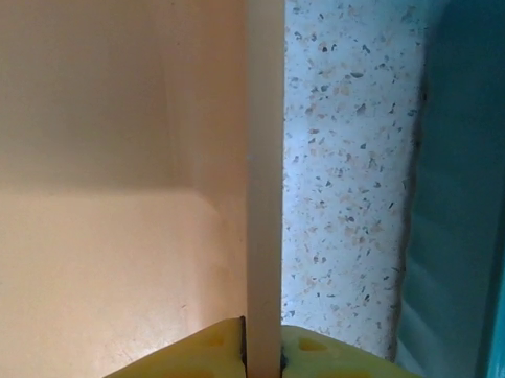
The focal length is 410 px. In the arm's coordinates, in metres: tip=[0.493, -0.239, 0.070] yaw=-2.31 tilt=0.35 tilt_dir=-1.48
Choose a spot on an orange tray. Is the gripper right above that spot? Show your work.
Orange tray: at (82, 260)
Spot straight below the gripper: (233, 270)
Gap right in the picture ~ -0.048 m
Gap up in the picture ~ 0.006 m
Picture right, in the arm's axes = (cos(yaw), sin(yaw)) = (cos(-2.31), sin(-2.31)) = (-0.674, -0.739)
Picture up, in the arm's axes = (-sin(yaw), cos(yaw)) = (0.739, -0.674)
Move = gap right * picture right + gap up * picture up = -0.048 * (-0.674, -0.739) + 0.006 * (0.739, -0.674) = (0.037, 0.031) m
Target = tip + move = (0.493, -0.239) + (0.037, 0.031) = (0.530, -0.208) m
Length of the move = sqrt(0.037**2 + 0.031**2) = 0.048 m
Lined up (within 0.02 m)? 0.048 >= 0.02, so no
